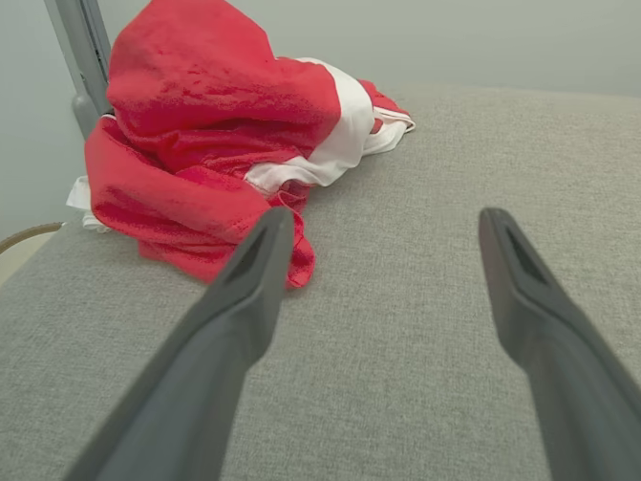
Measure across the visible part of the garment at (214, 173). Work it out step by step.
Actual size ≈ 13.9 cm
Edge pixels: (165, 262), (280, 56)
Apparent size = sqrt((280 - 165)^2 + (262 - 56)^2) = 236 px
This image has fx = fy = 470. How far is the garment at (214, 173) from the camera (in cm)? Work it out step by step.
Depth = focal length * actual size / apparent size = 470 * 13.9 / 236 = 27.7 cm
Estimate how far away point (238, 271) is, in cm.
8.6
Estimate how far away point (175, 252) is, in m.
0.27
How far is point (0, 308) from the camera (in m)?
0.27
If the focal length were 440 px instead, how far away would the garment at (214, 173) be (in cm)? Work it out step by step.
Depth = focal length * actual size / apparent size = 440 * 13.9 / 236 = 25.9 cm
